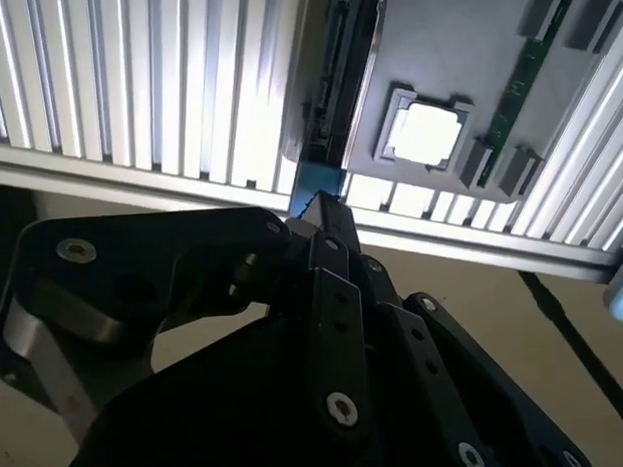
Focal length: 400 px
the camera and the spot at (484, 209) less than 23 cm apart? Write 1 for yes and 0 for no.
0
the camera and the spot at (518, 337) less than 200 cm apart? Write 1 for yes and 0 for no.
1
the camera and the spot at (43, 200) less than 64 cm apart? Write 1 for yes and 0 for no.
1
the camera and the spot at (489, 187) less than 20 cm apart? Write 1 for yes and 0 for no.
0
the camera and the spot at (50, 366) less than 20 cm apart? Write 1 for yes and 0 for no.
1
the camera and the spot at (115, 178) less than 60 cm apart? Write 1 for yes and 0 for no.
1
